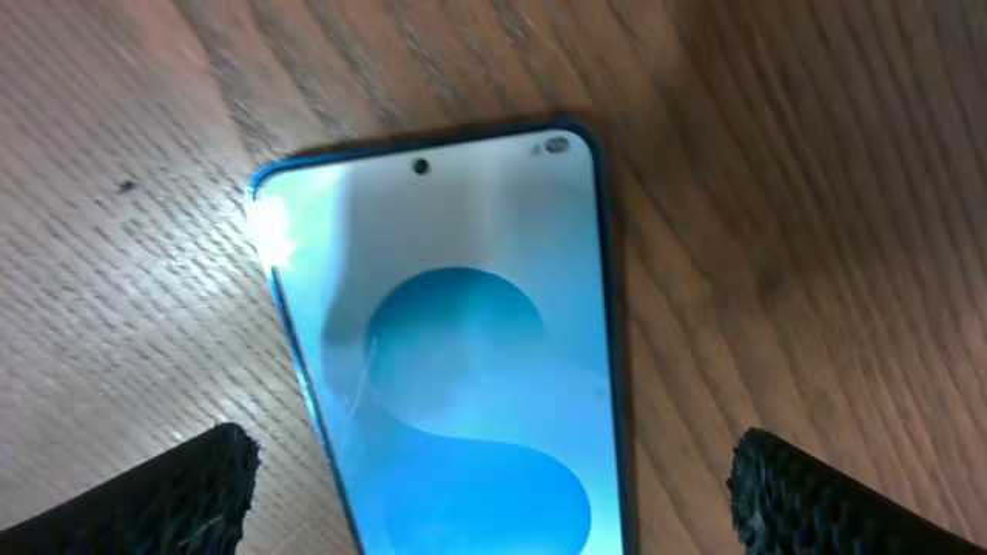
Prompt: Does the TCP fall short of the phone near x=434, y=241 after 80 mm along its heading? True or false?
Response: false

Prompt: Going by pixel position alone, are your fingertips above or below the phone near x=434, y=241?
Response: below

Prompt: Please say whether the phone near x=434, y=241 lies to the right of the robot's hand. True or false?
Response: false

